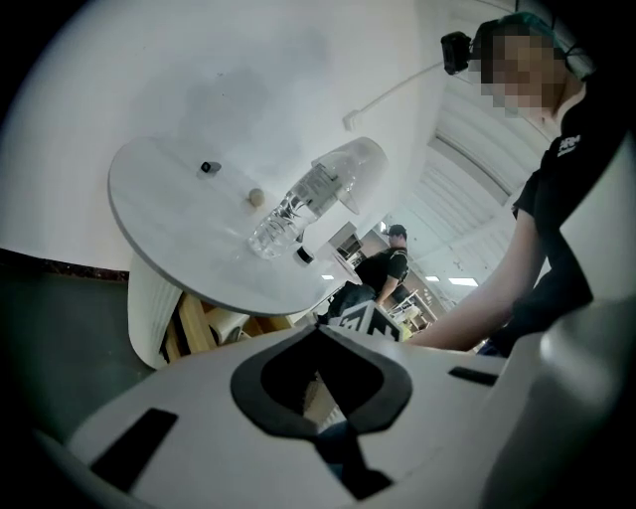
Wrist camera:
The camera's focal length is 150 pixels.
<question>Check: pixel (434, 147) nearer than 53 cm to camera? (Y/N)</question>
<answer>N</answer>
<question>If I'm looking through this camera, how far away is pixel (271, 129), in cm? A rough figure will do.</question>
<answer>46 cm</answer>
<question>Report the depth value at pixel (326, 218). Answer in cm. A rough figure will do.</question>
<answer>120 cm</answer>
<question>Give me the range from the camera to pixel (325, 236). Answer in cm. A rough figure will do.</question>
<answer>143 cm</answer>
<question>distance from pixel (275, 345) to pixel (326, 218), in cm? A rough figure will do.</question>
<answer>118 cm</answer>
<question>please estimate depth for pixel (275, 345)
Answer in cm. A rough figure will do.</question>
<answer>8 cm</answer>
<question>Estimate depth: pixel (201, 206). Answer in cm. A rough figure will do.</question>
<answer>18 cm</answer>
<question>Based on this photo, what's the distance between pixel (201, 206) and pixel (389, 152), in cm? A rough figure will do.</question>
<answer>135 cm</answer>
